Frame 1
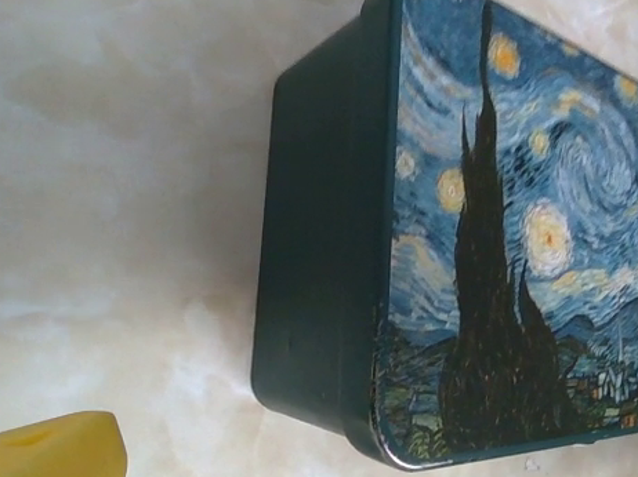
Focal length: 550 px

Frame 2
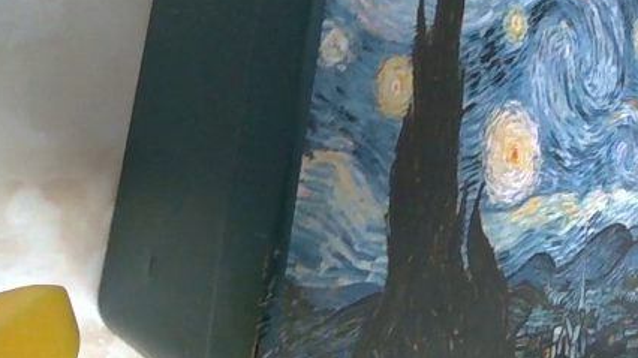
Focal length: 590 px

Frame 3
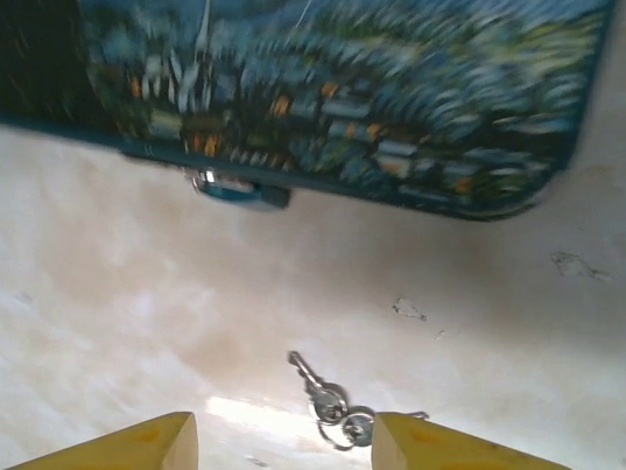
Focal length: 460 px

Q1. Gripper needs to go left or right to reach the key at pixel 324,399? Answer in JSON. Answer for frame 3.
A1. {"answer": "right"}

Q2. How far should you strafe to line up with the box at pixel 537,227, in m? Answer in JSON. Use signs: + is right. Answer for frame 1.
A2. {"right_m": 0.043}

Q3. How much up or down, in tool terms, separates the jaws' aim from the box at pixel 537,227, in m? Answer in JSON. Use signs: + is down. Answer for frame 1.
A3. {"down_m": -0.006}

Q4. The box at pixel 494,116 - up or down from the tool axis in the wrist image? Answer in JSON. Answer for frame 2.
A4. {"answer": "up"}

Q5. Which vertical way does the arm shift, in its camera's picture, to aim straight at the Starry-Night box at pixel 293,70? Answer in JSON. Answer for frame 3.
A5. {"answer": "up"}

